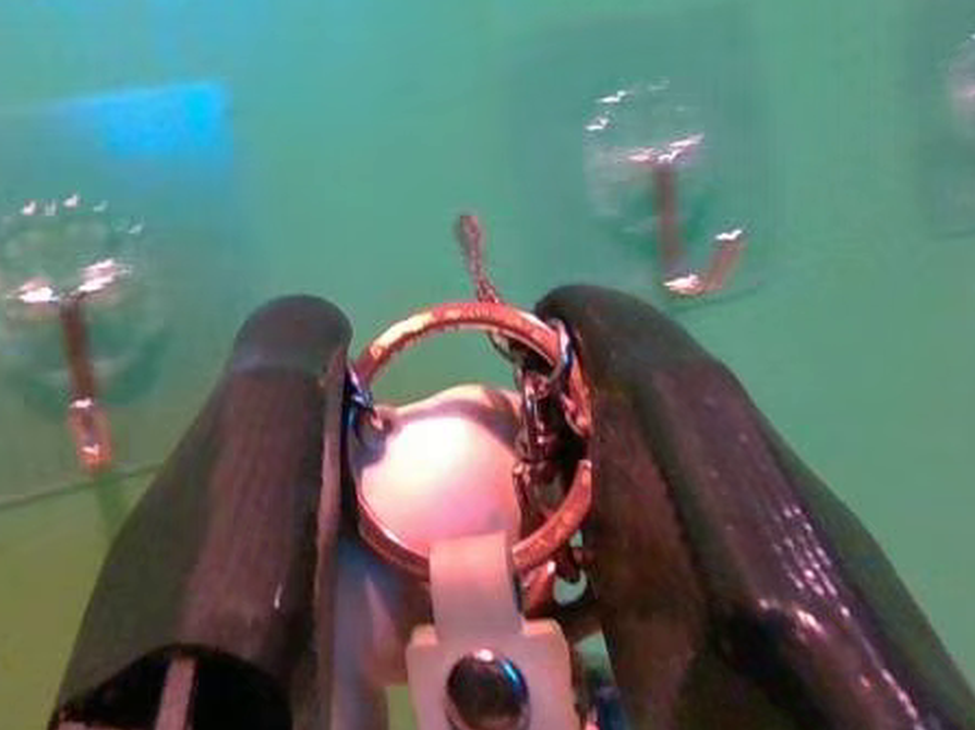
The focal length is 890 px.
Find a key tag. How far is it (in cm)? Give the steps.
Position in the image: (487, 670)
Opposite edges: (409, 673), (568, 646)
Span in the image = √((568 - 409)² + (673 - 646)²) = 161 px
True span ≈ 1.4 cm
Depth = focal length × true span / span in the image = 890 × 1.4 / 161 = 7.7 cm
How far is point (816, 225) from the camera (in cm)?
17.9
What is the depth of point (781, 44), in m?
0.174
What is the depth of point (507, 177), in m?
0.162
